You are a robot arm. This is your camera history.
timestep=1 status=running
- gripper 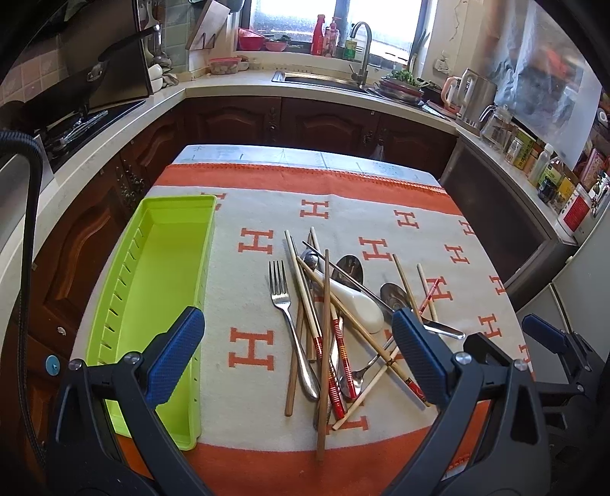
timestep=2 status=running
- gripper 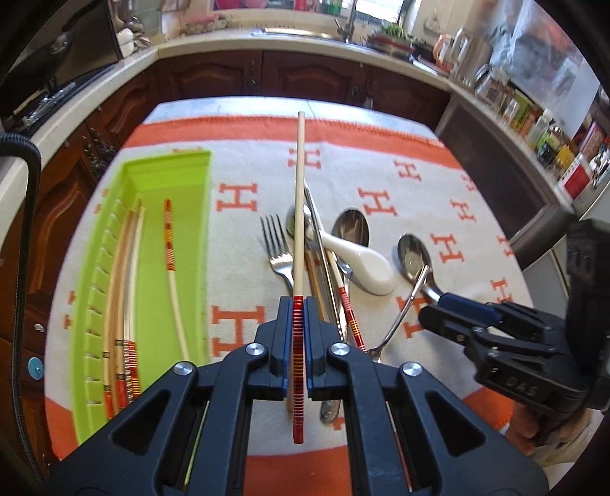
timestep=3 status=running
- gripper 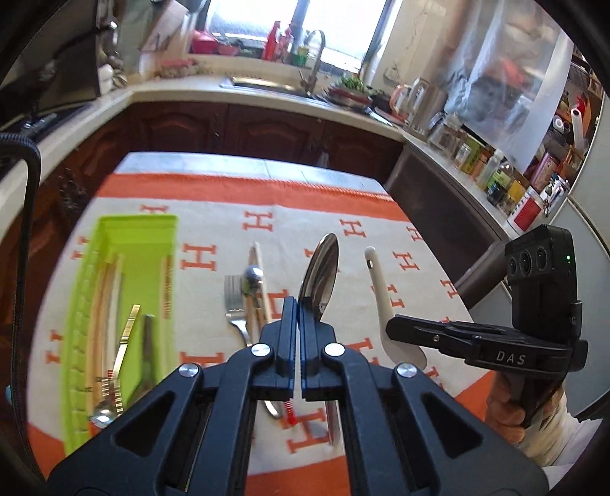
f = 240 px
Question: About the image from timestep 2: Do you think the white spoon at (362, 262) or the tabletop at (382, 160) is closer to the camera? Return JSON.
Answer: {"value": "white spoon"}

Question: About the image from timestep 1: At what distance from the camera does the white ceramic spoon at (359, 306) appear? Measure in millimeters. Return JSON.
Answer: {"value_mm": 251}

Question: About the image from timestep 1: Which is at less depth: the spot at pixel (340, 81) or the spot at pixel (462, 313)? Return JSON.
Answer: {"value": "spot at pixel (462, 313)"}

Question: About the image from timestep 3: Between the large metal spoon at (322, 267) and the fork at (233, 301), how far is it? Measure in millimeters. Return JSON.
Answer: {"value_mm": 165}

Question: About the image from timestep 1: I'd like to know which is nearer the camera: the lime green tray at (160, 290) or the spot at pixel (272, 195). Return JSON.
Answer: {"value": "lime green tray at (160, 290)"}

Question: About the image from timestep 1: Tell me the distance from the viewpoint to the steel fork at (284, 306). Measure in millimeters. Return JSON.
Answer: {"value_mm": 258}

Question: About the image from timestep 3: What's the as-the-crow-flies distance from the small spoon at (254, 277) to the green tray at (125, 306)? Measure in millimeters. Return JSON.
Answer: {"value_mm": 160}

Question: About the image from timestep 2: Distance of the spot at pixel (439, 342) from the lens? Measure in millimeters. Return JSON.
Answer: {"value_mm": 194}

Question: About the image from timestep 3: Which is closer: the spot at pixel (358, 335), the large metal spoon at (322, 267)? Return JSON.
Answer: {"value": "large metal spoon at (322, 267)"}

